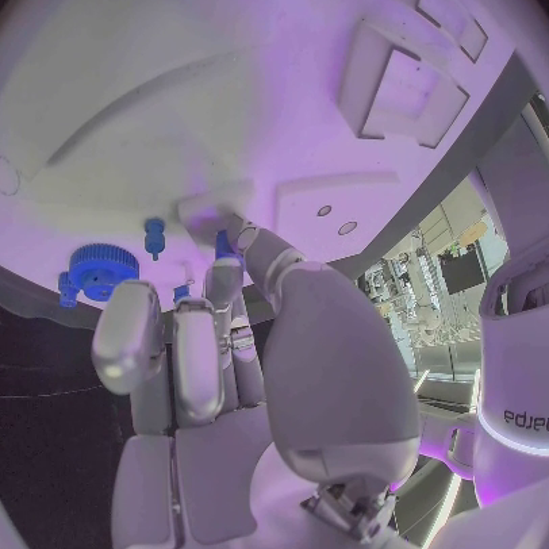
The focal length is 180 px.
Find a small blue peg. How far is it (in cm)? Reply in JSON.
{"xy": [154, 230], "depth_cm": 10.3}
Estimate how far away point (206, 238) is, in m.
0.13
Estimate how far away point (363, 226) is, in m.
0.19
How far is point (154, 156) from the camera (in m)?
0.07
